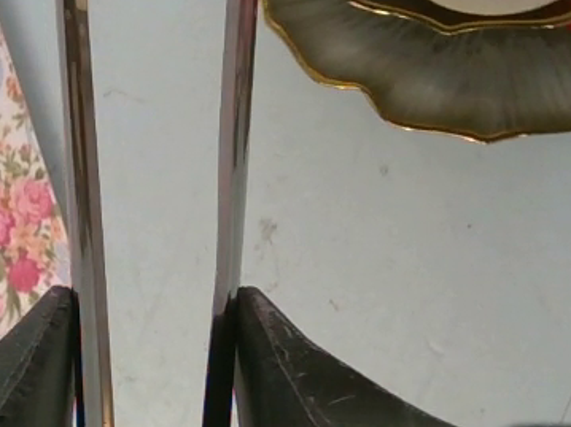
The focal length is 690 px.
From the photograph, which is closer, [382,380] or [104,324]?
[382,380]

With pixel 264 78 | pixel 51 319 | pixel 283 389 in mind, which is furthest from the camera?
pixel 264 78

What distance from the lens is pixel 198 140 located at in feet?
1.346

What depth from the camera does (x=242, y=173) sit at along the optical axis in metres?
0.401

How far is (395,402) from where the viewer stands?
0.089 m

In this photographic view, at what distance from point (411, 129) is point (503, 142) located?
0.175ft

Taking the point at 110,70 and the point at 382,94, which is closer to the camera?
the point at 382,94

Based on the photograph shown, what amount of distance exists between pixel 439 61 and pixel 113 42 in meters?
0.201

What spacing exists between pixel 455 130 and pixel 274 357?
0.854ft

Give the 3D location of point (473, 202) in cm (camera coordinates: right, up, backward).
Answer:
(9.3, 0.6, -37.2)

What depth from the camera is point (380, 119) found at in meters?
0.386

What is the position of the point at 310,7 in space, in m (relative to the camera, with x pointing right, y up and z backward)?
(0.011, 0.109, -0.369)

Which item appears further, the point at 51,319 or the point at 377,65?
the point at 377,65

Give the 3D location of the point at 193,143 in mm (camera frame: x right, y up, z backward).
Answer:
(-57, 42, -411)

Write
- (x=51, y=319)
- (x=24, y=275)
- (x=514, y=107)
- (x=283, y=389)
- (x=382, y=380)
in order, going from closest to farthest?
(x=283, y=389) → (x=51, y=319) → (x=514, y=107) → (x=382, y=380) → (x=24, y=275)

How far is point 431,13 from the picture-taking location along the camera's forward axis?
244mm

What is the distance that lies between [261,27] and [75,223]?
167 millimetres

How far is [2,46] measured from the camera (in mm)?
446

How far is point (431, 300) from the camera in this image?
0.373m

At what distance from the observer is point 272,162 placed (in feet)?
1.307

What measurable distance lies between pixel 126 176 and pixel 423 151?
17.5 centimetres

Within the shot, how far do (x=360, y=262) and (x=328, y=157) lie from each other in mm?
60

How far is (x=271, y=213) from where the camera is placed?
15.62 inches
